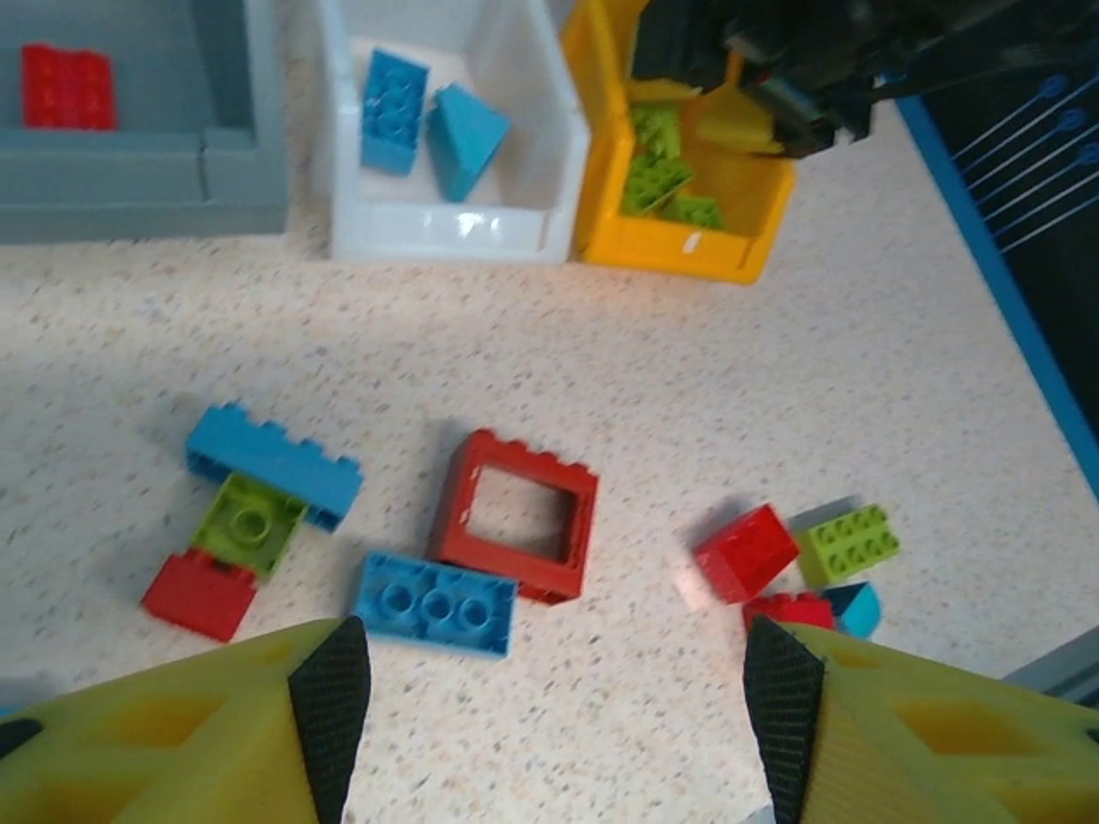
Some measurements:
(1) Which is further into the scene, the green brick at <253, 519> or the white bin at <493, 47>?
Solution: white bin
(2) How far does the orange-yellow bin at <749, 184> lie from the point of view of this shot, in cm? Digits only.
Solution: 40.9
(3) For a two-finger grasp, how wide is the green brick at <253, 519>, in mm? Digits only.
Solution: 31
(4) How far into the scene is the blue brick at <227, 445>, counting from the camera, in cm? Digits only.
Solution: 24.7
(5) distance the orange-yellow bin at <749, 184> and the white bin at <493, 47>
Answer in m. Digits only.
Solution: 0.172
